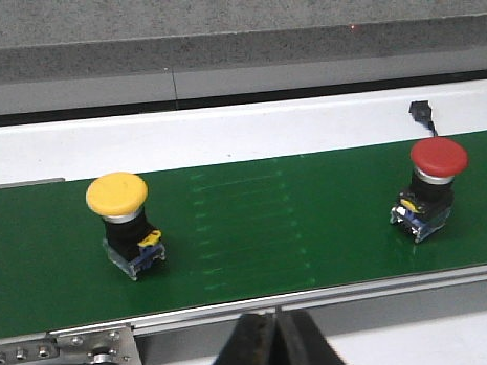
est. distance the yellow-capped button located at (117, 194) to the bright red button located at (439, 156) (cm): 22
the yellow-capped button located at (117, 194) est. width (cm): 4
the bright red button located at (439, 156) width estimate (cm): 4
